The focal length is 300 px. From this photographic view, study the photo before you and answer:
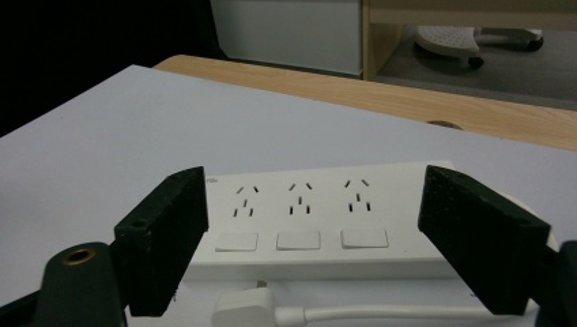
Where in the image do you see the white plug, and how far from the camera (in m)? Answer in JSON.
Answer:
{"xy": [242, 308], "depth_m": 0.163}

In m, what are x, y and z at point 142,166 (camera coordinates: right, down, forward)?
(-0.165, 0.004, 0.334)

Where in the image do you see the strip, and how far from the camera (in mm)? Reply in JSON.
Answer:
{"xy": [320, 225], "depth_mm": 209}

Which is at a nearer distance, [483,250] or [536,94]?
[483,250]

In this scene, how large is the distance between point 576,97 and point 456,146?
1405mm

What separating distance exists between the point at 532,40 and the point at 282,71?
1.677 meters

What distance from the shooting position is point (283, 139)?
32.6cm

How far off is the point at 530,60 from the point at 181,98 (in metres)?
1.745

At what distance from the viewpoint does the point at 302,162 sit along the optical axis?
11.60 inches

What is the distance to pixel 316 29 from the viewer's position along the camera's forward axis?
143.5 cm

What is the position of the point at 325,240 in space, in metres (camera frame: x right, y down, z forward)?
(0.026, 0.052, 0.200)

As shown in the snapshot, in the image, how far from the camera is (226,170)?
305 millimetres

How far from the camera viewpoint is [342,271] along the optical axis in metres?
0.195

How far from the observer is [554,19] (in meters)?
1.005

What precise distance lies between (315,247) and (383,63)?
163.6 cm

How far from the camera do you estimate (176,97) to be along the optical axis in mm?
444

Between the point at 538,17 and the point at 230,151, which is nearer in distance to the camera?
the point at 230,151

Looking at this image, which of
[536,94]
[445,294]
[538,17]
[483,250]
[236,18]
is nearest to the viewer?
[483,250]

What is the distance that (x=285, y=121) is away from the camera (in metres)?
0.350
